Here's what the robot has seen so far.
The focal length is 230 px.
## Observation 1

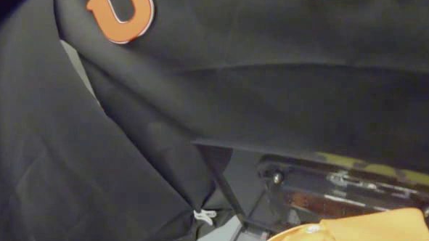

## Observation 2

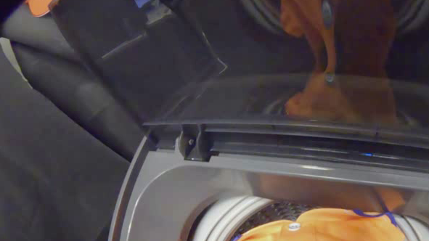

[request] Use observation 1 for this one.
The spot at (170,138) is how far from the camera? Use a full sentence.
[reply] The estimated depth of the spot at (170,138) from the camera is 0.943 meters.
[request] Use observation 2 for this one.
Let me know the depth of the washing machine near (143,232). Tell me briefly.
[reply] The washing machine near (143,232) sits 0.212 meters from the camera.
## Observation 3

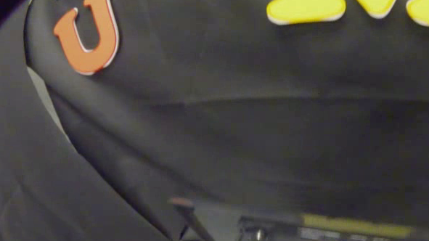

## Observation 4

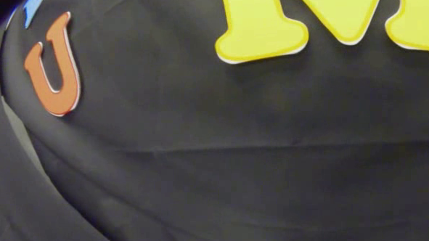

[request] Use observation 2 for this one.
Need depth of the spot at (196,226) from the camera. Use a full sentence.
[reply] Looking through the camera, the spot at (196,226) is about 0.243 meters away.
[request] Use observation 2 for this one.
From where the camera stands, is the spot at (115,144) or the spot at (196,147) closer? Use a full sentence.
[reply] Looking at the spot at (115,144) and the spot at (196,147), what sits nearer the lens is the spot at (196,147).
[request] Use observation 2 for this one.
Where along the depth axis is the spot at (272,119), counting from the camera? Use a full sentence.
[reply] The distance between the lens and the spot at (272,119) is 0.173 meters.
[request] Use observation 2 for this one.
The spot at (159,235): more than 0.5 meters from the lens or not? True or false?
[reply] false
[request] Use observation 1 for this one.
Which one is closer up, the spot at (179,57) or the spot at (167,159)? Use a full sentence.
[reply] In the depth comparison of the spot at (179,57) and the spot at (167,159), the closer one is the spot at (179,57).
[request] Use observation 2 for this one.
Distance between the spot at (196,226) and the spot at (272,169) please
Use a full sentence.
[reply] Going straight from the spot at (196,226) to the spot at (272,169) covers 0.139 meters.
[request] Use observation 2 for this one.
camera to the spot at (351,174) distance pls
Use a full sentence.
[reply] The camera is separated from the spot at (351,174) by 0.134 meters.
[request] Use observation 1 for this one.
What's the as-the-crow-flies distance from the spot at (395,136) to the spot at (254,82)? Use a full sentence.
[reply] The real-world distance between the spot at (395,136) and the spot at (254,82) is approximately 0.368 meters.
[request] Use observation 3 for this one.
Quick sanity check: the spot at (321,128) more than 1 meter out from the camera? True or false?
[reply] false
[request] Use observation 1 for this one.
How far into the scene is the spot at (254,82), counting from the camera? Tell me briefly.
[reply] The spot at (254,82) sits 0.555 meters from the camera.
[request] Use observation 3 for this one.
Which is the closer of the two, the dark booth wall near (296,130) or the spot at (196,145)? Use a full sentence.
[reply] Measured from the camera, the closer of the dark booth wall near (296,130) and the spot at (196,145) is the dark booth wall near (296,130).
